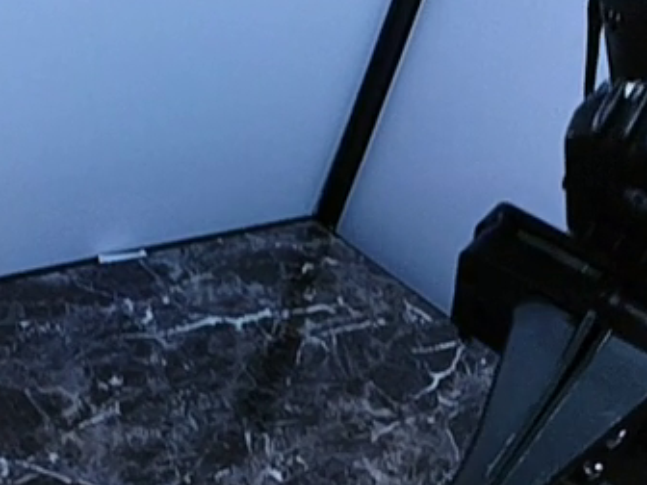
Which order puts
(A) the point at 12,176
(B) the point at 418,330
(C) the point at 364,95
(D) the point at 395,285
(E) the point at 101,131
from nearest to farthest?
(A) the point at 12,176 < (E) the point at 101,131 < (B) the point at 418,330 < (D) the point at 395,285 < (C) the point at 364,95

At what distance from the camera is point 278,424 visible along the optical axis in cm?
58.4

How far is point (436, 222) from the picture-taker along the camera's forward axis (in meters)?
0.942

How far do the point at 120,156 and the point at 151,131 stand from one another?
45 millimetres

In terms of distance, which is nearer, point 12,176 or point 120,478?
point 120,478

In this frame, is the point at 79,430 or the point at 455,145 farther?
the point at 455,145

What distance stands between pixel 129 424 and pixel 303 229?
1.541ft

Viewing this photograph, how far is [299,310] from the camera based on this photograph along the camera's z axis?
2.482 ft

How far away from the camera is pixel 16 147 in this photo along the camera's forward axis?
59.5 centimetres

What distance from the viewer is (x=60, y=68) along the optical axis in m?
0.586

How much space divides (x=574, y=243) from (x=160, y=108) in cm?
59.7

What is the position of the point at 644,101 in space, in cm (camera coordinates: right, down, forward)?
(6.2, -2.7, 11.5)

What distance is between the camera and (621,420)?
0.506ft

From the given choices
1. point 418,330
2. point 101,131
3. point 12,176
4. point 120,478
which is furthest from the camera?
point 418,330

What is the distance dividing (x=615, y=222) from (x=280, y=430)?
482mm

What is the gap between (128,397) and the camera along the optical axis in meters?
0.548

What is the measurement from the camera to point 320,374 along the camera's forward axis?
0.667 metres

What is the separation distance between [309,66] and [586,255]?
71.0 cm

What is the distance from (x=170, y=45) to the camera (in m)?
0.672

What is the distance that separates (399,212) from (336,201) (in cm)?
10.7

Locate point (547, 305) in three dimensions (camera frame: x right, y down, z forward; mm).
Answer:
(62, 17, 174)

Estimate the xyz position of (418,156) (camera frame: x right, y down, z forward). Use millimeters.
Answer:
(138, -124, 945)

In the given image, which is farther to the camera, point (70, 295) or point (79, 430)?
point (70, 295)
